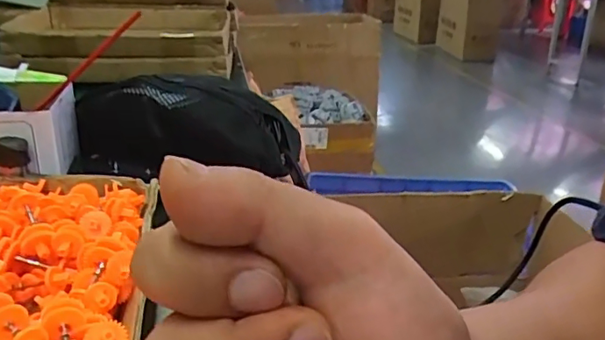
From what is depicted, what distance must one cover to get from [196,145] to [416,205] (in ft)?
1.72

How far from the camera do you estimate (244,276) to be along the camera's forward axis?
0.451ft

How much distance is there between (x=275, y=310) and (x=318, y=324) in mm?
12

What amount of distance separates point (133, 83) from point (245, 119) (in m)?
0.13

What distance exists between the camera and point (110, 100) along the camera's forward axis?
0.57 metres

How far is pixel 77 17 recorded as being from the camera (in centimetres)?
103.3

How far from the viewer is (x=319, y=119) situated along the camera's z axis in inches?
73.11

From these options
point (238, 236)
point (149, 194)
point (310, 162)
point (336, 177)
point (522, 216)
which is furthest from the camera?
point (310, 162)

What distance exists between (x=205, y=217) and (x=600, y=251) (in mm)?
257

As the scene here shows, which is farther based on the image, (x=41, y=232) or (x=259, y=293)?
(x=41, y=232)

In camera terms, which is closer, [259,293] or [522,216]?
[259,293]

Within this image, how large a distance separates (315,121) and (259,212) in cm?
171.3

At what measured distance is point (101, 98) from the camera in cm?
58.5

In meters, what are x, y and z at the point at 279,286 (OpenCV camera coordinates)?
(-0.006, 0.030, 0.139)

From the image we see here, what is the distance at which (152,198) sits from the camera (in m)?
0.43

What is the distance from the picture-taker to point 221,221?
0.446 feet

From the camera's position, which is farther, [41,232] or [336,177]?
[336,177]

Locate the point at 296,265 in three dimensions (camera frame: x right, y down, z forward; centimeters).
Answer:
(-0.2, 2.6, 14.2)

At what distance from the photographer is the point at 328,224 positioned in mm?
143

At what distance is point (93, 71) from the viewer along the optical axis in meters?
0.88

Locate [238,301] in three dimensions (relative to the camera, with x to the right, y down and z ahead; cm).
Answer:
(-1.7, 3.4, 13.8)

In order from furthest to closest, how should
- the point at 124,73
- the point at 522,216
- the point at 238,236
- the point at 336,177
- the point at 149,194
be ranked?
the point at 336,177 > the point at 522,216 > the point at 124,73 > the point at 149,194 > the point at 238,236

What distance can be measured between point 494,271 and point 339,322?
998 mm
